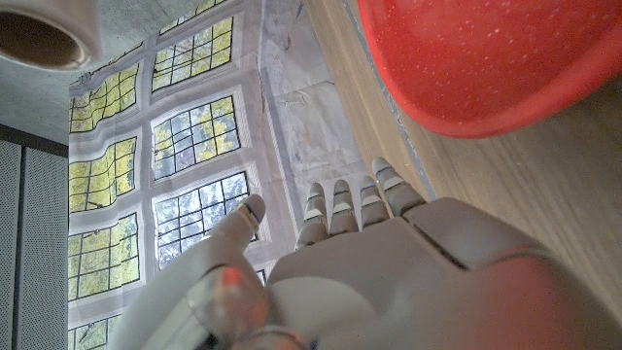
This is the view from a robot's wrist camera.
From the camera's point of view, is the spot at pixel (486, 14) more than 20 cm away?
No
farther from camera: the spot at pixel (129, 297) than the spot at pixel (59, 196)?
No
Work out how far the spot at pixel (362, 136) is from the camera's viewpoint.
That's 46.6 cm.
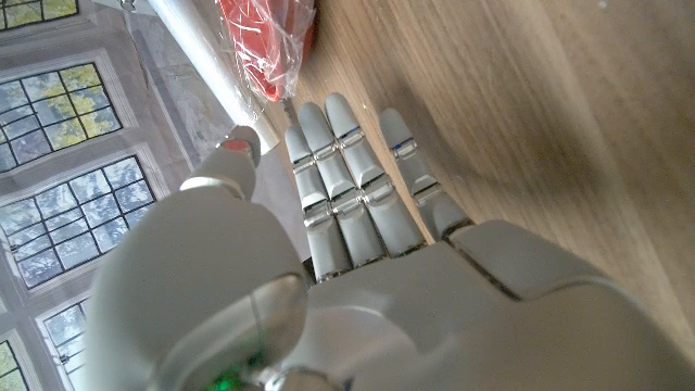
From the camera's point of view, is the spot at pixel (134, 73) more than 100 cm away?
No
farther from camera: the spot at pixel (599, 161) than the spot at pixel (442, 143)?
No
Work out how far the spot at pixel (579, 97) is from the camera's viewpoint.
That's 8.8 cm.
